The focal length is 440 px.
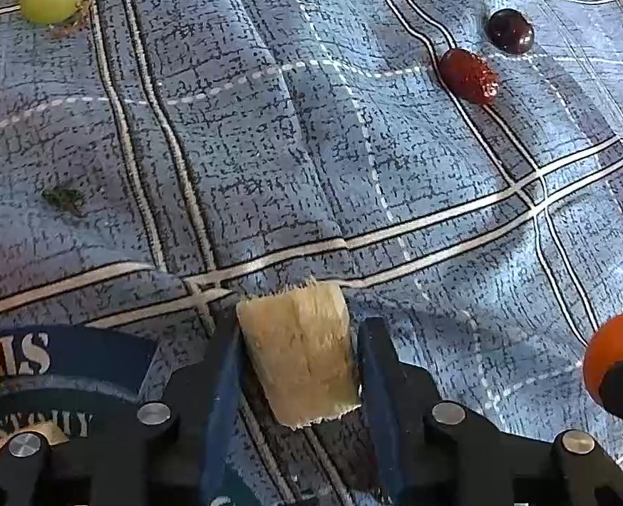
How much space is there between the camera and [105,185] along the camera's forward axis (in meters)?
0.13

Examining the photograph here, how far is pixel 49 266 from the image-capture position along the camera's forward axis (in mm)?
112

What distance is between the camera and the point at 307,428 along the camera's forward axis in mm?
127

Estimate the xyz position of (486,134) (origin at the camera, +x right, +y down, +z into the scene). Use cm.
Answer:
(8.4, -5.5, 19.2)

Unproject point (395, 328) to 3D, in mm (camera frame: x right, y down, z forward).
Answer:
(28, 26, 144)

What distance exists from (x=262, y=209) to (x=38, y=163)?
8.0 cm

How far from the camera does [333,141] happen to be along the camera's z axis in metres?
0.16

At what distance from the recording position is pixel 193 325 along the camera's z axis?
126 mm

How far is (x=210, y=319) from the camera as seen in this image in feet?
0.42

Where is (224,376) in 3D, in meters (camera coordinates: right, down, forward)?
(-0.019, 0.028, 0.094)

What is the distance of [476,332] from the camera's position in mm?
152

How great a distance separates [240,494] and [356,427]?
0.137 feet

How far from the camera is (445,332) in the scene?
149mm

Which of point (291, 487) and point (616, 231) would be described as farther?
point (616, 231)

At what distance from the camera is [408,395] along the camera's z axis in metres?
0.09

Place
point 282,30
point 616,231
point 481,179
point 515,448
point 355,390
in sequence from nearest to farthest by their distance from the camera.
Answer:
point 515,448 < point 355,390 < point 282,30 < point 481,179 < point 616,231

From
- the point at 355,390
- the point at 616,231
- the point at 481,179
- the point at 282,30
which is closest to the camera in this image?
the point at 355,390

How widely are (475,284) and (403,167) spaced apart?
5.3cm

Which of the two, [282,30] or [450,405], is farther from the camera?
[282,30]

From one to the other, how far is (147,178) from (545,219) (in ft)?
0.56

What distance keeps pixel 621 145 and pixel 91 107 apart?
280mm

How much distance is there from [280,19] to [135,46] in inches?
2.37

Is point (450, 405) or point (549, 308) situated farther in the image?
point (549, 308)
